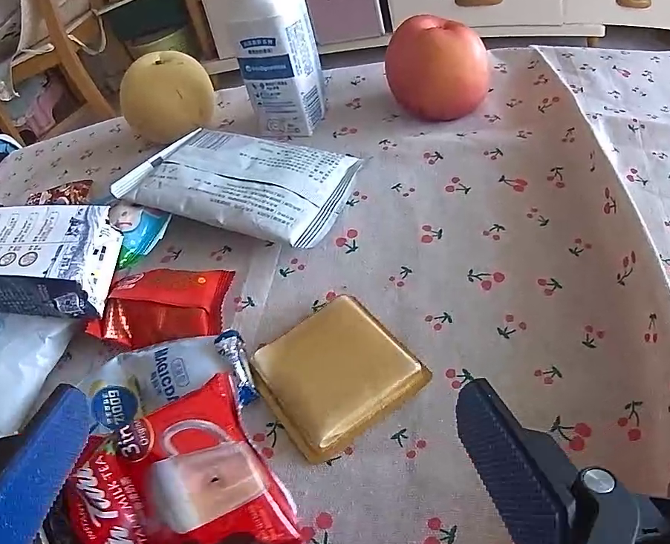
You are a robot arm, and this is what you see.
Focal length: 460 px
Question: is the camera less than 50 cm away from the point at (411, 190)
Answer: yep

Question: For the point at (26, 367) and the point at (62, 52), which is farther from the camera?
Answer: the point at (62, 52)

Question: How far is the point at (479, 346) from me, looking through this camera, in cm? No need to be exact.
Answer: approximately 20 cm

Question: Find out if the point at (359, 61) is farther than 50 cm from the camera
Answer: yep

